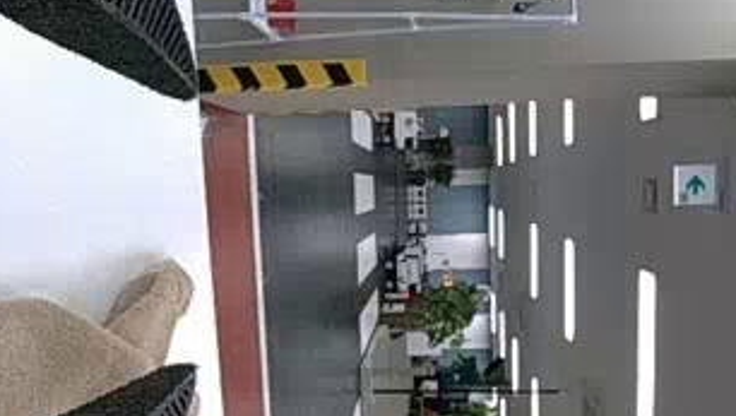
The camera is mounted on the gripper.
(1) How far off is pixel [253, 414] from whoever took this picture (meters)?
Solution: 3.053m
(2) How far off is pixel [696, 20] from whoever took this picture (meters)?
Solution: 1.912m
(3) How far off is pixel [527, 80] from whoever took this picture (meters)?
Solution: 2.222m
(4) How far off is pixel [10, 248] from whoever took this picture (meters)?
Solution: 0.364m
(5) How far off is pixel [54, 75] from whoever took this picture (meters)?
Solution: 0.407m
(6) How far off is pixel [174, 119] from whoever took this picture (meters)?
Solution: 0.571m
